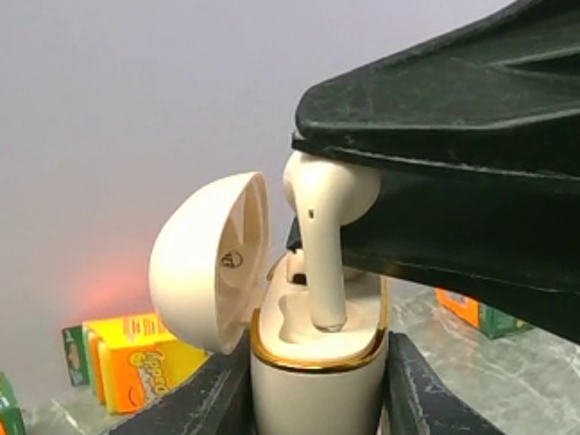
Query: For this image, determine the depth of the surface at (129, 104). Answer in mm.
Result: Roughly 683 mm.
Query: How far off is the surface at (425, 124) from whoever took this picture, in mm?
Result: I'd estimate 104 mm.
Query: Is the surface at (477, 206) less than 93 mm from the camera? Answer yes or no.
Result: No.
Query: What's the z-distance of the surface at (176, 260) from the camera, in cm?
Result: Depth: 11.2 cm.
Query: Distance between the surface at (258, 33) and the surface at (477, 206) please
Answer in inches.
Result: Close to 24.9 in.
